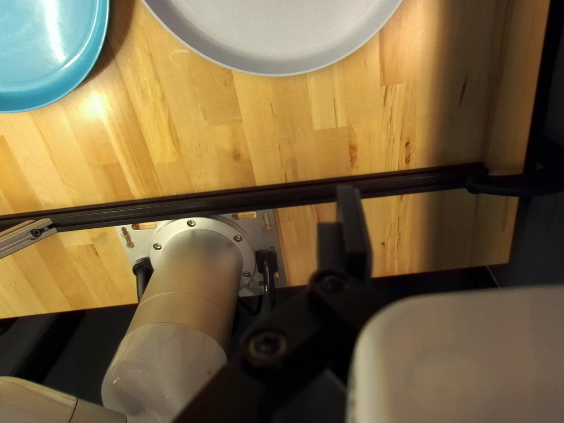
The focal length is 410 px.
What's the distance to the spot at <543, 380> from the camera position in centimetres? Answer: 6.0
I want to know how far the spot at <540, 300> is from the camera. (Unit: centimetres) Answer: 7.3
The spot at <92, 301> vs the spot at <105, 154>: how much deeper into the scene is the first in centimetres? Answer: 11.6
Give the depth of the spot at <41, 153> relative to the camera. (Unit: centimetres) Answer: 45.8
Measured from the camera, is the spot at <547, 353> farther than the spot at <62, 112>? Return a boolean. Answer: False
